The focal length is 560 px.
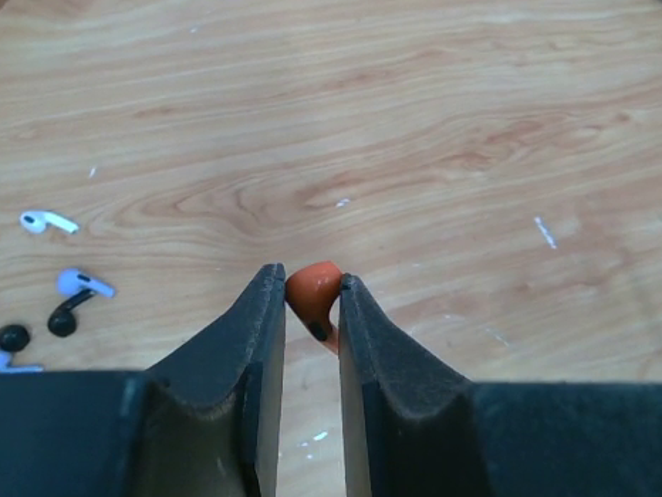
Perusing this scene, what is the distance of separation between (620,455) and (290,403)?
32.6cm

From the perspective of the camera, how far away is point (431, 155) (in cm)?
40.8

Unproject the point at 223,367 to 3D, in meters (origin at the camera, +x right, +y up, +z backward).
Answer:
(-0.016, -0.018, -0.085)

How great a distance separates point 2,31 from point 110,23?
0.227 feet

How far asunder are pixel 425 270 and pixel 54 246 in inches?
9.45

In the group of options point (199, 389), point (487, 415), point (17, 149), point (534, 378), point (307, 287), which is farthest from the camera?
point (534, 378)

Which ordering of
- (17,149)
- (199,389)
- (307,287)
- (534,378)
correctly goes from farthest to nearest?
(534,378) > (17,149) > (307,287) > (199,389)

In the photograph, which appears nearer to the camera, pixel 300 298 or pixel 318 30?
pixel 300 298

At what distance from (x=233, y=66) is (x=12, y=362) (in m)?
0.237

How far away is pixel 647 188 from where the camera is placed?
1.471ft

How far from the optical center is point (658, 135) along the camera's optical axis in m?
0.463

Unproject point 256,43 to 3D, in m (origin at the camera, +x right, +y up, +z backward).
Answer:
(-0.054, 0.149, -0.394)

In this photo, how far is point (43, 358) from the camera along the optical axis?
317 millimetres

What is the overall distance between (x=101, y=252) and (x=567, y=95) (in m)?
0.375

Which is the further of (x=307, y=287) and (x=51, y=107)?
(x=51, y=107)

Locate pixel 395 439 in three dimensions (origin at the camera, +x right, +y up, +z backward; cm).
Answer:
(0.5, -1.6, -4.8)

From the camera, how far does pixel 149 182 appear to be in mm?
354

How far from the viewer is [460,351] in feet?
1.245

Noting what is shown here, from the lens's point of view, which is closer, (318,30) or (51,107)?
(51,107)

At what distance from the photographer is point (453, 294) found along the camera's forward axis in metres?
0.387

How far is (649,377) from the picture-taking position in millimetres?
410

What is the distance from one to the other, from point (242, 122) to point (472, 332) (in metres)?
0.214

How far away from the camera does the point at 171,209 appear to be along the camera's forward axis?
35.4 centimetres
